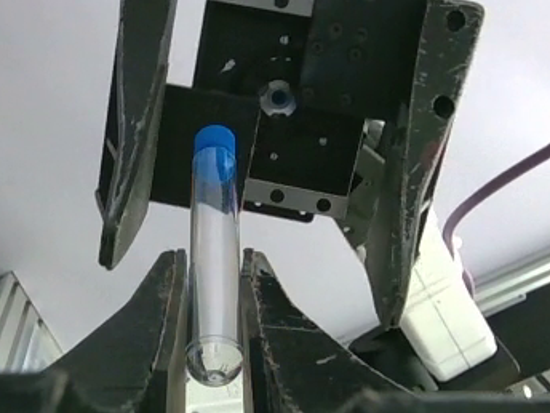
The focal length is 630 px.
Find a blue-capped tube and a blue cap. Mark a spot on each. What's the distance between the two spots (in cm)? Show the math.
Blue-capped tube: pixel (215, 336), depth ≈ 12.5 cm
Blue cap: pixel (211, 136), depth ≈ 19.1 cm
Difference across the image ≈ 4.5 cm
Depth difference = 19.1 - 12.5 = 6.6 cm
Total distance = √(difference across the image² + depth difference²) = √(4.5² + 6.6²) = 8.0 cm
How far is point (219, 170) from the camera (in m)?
0.17
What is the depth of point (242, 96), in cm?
24.2
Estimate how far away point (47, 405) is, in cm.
3.8
